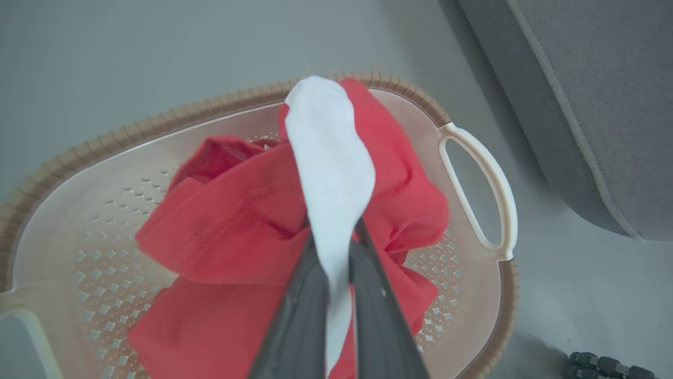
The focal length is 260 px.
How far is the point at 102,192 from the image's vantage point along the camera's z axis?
0.511 ft

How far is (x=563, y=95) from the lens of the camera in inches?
11.41

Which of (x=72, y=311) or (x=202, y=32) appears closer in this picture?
(x=72, y=311)

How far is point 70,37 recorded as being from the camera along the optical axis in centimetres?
26.6

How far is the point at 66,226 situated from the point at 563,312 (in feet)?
2.037

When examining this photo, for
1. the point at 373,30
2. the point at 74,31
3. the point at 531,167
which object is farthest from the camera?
the point at 531,167

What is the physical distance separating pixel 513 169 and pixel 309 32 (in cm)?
38.2

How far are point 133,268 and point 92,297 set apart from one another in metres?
0.044

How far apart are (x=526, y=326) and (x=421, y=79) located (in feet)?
1.368

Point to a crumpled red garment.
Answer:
(225, 220)

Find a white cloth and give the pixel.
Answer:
(330, 158)

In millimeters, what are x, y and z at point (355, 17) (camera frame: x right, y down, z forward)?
(26, -275, 373)

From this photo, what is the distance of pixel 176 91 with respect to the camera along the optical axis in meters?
0.293

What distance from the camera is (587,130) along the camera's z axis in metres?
0.282

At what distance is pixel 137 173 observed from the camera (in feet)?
0.541

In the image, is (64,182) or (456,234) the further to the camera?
(456,234)

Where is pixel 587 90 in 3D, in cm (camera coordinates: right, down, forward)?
(27.8, -12.4, 26.9)

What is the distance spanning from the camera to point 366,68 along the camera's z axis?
36.7 centimetres

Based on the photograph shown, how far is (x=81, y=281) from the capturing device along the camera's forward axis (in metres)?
0.151
